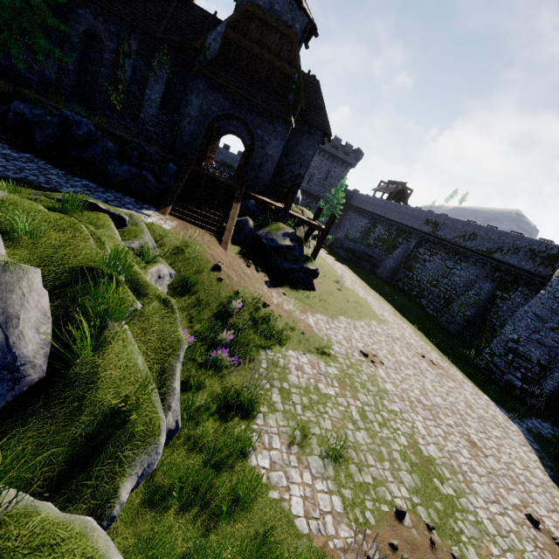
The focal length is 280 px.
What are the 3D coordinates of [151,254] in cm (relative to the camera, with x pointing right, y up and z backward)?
(-397, 77, -868)

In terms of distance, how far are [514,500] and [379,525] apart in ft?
18.8

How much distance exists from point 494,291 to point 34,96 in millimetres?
34998

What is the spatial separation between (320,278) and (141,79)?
60.3 feet

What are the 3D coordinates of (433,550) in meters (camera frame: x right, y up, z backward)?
(3.24, -5.70, -5.88)

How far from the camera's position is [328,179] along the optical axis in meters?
54.0

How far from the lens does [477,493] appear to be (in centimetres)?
800

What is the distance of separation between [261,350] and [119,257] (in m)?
5.79

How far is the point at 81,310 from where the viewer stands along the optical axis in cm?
463

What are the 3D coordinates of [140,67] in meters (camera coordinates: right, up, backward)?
(-8.89, 13.52, -17.84)

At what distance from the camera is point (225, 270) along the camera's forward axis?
38.4 ft

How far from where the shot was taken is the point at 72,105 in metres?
17.8

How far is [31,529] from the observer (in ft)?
8.50

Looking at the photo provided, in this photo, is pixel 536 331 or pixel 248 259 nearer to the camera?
pixel 248 259

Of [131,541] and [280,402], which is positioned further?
[280,402]

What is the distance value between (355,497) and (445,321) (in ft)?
81.3

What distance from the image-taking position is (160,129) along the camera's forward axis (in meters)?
19.1

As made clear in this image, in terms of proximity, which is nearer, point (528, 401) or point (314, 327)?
point (314, 327)

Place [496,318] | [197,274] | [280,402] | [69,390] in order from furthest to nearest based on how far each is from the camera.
1. [496,318]
2. [197,274]
3. [280,402]
4. [69,390]

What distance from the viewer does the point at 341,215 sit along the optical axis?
60000 mm

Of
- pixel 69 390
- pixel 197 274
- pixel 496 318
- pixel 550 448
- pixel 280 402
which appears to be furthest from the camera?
pixel 496 318

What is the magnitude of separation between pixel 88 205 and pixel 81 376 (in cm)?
610

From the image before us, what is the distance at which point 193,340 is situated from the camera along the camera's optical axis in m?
8.22
